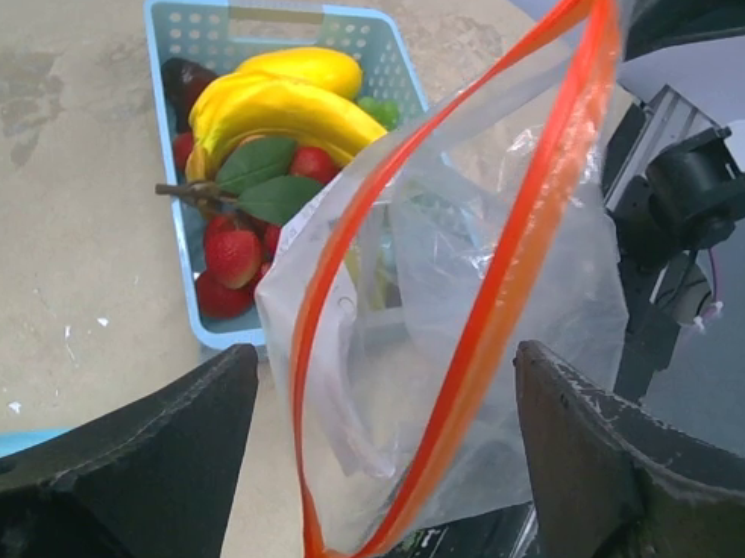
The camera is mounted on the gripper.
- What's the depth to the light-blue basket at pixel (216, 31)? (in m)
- 0.484 metres
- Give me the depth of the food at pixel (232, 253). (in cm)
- 38.1 centimetres
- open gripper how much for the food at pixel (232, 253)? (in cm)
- 3.6 centimetres
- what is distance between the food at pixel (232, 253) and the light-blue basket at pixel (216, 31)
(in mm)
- 217 millimetres
